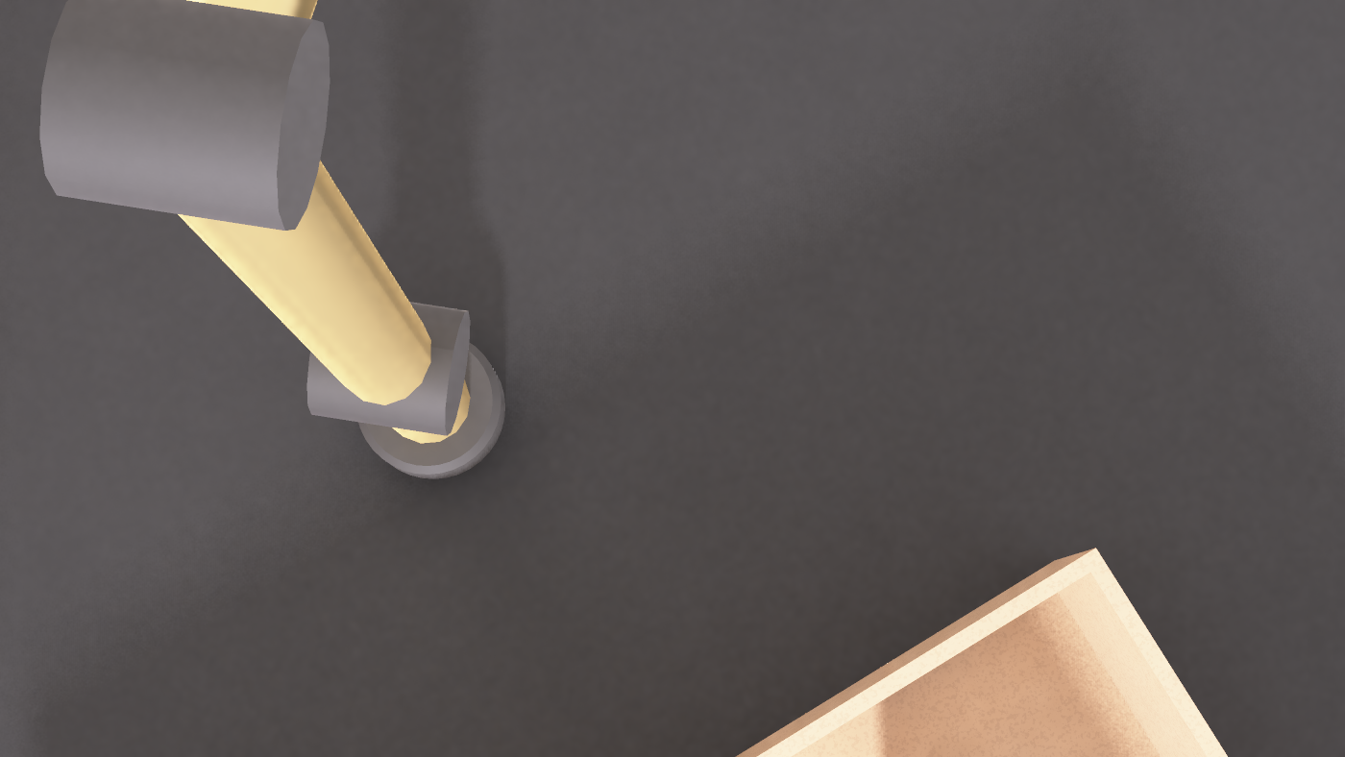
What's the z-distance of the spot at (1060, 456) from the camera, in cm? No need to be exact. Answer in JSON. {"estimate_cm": 117}
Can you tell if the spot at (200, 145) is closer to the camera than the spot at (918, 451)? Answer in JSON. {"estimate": true}
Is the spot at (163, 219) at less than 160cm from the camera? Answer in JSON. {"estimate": true}
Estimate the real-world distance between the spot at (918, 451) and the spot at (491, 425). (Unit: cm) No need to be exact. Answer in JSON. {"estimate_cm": 23}
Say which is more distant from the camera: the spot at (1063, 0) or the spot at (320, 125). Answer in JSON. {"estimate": "spot at (1063, 0)"}
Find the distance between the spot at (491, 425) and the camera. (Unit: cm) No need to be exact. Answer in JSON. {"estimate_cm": 114}
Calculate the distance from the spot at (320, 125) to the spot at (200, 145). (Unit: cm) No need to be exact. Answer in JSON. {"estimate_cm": 5}
